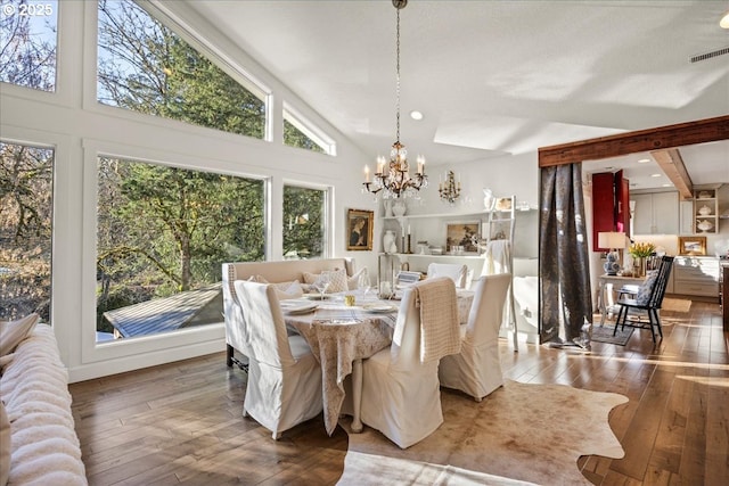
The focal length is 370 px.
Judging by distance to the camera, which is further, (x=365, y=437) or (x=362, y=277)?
(x=362, y=277)

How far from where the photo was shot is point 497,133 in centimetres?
455

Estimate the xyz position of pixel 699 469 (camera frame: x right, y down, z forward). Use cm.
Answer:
(190, 128, 207)

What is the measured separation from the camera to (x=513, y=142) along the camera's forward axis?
4.69 metres

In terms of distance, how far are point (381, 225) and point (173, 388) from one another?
399cm

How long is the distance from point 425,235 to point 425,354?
12.8ft

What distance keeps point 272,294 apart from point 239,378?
5.27 feet

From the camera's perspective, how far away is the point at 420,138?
5.12 meters

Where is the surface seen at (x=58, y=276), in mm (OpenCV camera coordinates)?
(-2739, 296, 3270)

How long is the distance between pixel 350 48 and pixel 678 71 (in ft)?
9.63

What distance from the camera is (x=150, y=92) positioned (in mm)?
3895

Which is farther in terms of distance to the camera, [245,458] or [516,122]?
[516,122]

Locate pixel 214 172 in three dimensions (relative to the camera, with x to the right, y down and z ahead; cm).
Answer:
(-179, -84, 435)

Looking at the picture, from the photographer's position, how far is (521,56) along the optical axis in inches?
131

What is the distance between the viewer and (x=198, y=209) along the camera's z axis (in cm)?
429

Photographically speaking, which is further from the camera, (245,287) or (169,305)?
(169,305)

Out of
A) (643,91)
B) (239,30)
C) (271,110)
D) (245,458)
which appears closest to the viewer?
(245,458)

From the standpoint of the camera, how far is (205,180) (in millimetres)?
4316

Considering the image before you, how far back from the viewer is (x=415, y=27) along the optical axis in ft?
10.8

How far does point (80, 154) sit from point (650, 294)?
666cm

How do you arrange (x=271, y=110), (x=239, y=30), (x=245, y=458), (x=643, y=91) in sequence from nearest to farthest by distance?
1. (x=245, y=458)
2. (x=643, y=91)
3. (x=239, y=30)
4. (x=271, y=110)

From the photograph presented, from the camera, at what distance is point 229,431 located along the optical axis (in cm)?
250

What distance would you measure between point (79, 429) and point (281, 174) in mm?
3359
